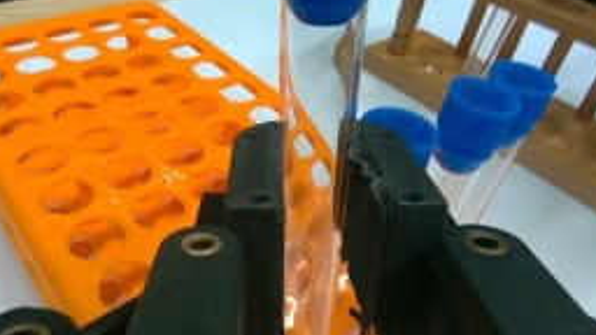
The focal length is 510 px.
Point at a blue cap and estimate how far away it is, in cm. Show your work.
Location: (480, 108)
Edge pixels: (456, 170), (491, 81)
Apparent span = √((491 − 456)² + (170 − 81)²) = 96 px
Actual span ≈ 2.2 cm
Distance = focal length × actual span ÷ apparent span = 510 × 2.2 ÷ 96 = 11.7 cm
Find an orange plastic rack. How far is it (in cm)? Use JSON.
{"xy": [98, 105], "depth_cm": 21.5}
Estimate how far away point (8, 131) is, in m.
0.202
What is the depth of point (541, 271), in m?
0.067
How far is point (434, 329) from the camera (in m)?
0.078
